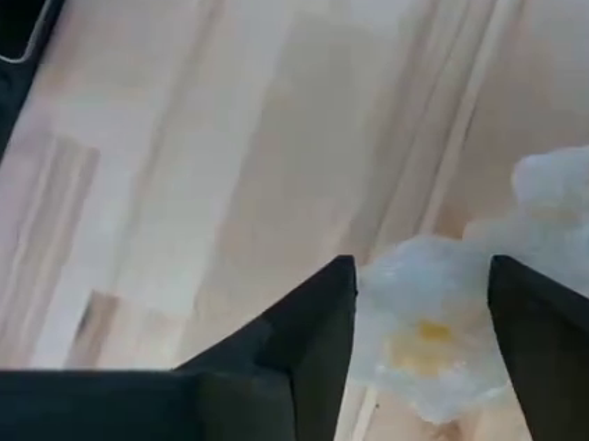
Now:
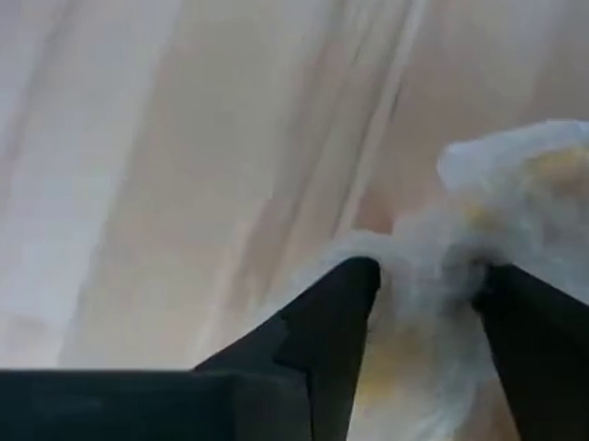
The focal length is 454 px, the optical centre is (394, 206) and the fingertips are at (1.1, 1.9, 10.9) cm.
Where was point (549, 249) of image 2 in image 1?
out of view
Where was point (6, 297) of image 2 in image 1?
[140, 292]
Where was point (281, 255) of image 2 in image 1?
[369, 255]
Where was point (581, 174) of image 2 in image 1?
out of view
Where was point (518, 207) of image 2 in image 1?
[586, 215]
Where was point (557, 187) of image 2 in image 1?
out of view
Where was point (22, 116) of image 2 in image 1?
[158, 142]
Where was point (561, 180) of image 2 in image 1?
out of view
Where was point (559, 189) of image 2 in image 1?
out of view
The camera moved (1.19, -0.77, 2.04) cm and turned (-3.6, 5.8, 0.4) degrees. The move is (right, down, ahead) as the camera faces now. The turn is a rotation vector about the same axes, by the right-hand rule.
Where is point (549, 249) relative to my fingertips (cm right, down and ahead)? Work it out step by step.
Match in image 1: out of view, so can't triangulate
Estimated depth ≈ 12.2 cm
Right of the camera = (x − centre x) × depth ÷ focal length = (549 − 394) × 12.2 ÷ 454 = 4.2 cm
Down from the camera = (y − centre y) × depth ÷ focal length = (249 − 206) × 12.2 ÷ 454 = 1.2 cm
Offset = (right, down, depth) − fingertips = (4.2, 1.2, 12.2) − (1.1, 1.9, 10.9) = (3.1, -0.7, 1.3) cm
Is that point where the fingertips would close? maybe
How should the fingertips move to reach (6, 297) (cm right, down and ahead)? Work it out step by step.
Match in image 1: (140, 292)
Lens distortion: small
With the camera's turn undone = (140, 292) rotated by (3.6, -5.8, -0.4) degrees = (79, 269)
Disparity in x = 79 − 6 = 73 px
Pixels from centre = 79 − 394 = -315 px
Depth = (focal length × move right − pixels from centre × move ahead) ÷ disparity = (454 × 1.19 − (-315) × 2.04) ÷ 73 = (540.26 − (-642.6)) ÷ 73 = 1182.86 ÷ 73 = 16.2 cm
Right of the camera ≈ -14.1 cm
Down from the camera ≈ 3.3 cm
Offset = (right, down, depth) − fingertips = (-14.1, 3.3, 16.2) − (1.1, 1.9, 10.9) = (-15.2, 1.4, 5.3) cm
Is that point where the fingertips would close? no
